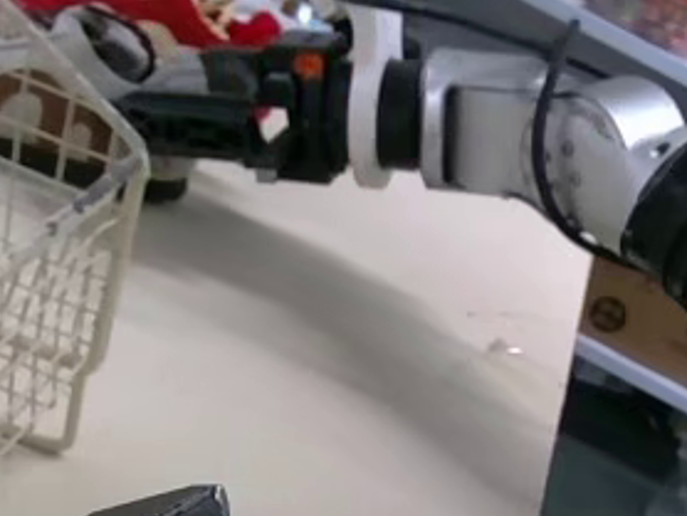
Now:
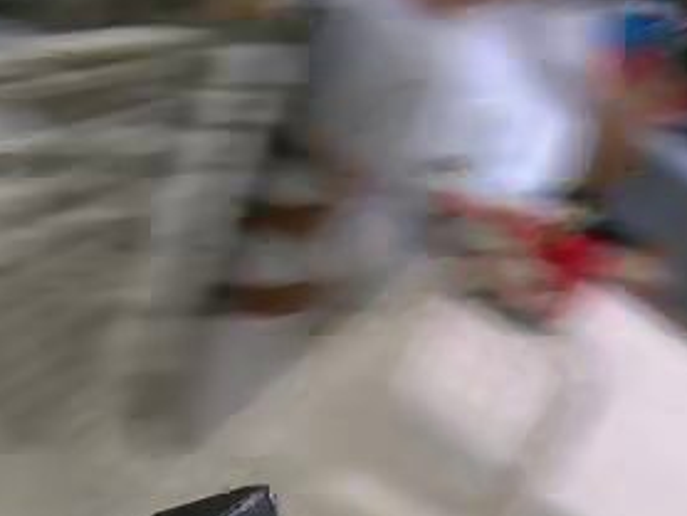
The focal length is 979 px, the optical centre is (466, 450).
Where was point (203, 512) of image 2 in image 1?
on the gripper
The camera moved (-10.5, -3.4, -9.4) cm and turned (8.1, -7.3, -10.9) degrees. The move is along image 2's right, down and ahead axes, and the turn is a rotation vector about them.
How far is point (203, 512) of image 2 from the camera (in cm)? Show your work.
In image 1: it moves with the camera, so can't triangulate
Depth by eye ≈ 8.9 cm
